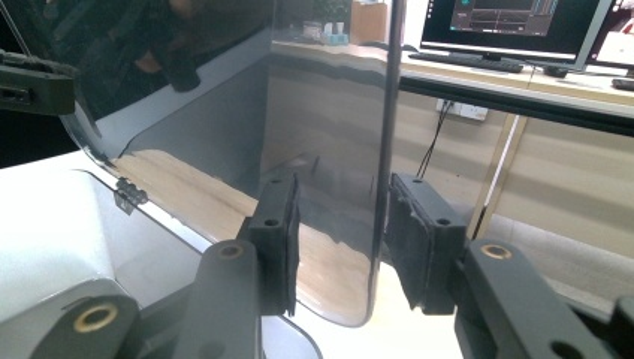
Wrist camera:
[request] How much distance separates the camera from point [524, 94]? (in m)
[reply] Depth: 0.774 m.
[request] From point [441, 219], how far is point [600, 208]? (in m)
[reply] Somewhere around 1.323 m.
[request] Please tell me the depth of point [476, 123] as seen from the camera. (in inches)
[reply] 45.3 in, roughly.
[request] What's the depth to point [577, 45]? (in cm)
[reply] The depth is 117.8 cm.
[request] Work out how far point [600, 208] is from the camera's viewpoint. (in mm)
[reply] Its depth is about 1048 mm.
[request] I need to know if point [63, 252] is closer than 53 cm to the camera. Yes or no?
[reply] yes
